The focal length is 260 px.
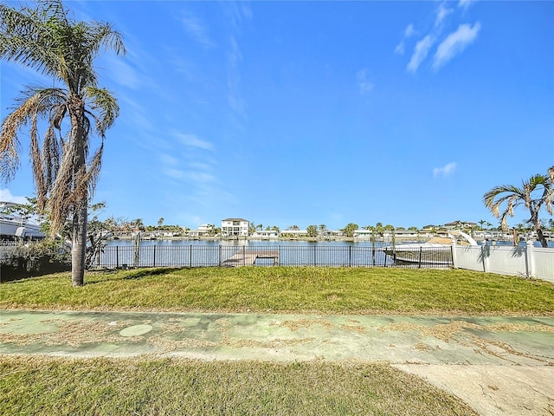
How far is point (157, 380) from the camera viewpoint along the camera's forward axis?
2.74 metres

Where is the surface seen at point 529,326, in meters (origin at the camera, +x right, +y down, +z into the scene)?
(4.57, 2.14, 4.75)

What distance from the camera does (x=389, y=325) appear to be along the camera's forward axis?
4.68 meters

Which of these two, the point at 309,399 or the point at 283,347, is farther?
the point at 283,347

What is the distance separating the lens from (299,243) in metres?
70.4

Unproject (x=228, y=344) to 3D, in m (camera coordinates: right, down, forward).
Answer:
(-0.70, 1.95, 3.75)

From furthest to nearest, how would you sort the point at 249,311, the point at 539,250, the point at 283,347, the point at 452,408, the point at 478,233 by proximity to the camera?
the point at 478,233 → the point at 539,250 → the point at 249,311 → the point at 283,347 → the point at 452,408

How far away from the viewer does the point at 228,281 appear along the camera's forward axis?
8.24m

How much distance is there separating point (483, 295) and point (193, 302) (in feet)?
23.9

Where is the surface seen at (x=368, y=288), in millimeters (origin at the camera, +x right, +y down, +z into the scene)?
(2648, 2322, 7598)

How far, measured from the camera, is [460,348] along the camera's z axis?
3.67 m

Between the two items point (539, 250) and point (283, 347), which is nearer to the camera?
point (283, 347)

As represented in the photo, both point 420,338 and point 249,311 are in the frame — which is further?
point 249,311

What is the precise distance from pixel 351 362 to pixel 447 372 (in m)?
1.04

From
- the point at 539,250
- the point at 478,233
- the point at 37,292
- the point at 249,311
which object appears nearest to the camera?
the point at 249,311

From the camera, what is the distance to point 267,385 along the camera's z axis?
2.68m

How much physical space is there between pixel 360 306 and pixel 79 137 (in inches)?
344

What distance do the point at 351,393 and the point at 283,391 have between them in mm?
657

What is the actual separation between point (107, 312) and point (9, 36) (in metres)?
7.47

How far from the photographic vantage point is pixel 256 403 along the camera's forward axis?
93.9 inches

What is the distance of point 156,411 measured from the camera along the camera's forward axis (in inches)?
89.0

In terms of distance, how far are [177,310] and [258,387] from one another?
11.2 ft

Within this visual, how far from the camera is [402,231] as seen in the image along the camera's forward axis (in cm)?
7588
